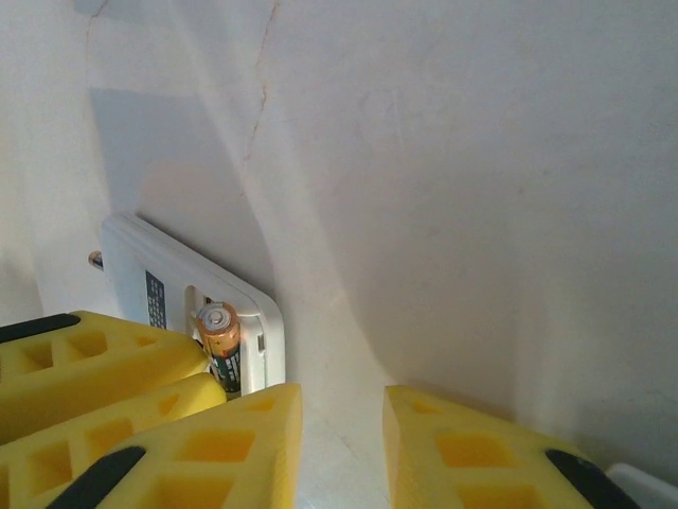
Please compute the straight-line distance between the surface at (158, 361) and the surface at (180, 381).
approx 1.0 centimeters
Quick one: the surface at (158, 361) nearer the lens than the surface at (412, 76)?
No.
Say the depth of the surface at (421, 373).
Close to 9.0 centimeters.
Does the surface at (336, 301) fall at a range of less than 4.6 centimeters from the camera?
No.
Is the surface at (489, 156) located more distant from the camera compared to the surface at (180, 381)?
No.
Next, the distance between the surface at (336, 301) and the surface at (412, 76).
Around 5.5 centimeters.
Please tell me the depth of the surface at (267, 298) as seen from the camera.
Maybe 12.2 centimeters.
